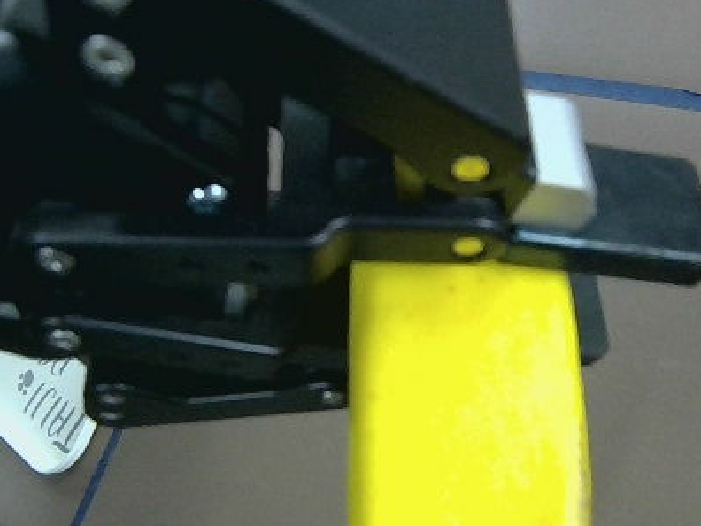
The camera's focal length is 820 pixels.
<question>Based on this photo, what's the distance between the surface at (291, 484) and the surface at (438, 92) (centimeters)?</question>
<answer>37.7 cm</answer>
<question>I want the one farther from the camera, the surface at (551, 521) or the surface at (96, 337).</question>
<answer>the surface at (96, 337)</answer>
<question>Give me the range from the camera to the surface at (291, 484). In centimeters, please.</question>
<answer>45.1 cm</answer>
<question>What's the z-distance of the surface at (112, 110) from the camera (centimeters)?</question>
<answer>10.7 cm</answer>
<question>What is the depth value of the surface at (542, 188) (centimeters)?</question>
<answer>12.0 cm</answer>
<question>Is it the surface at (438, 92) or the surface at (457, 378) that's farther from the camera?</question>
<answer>the surface at (457, 378)</answer>
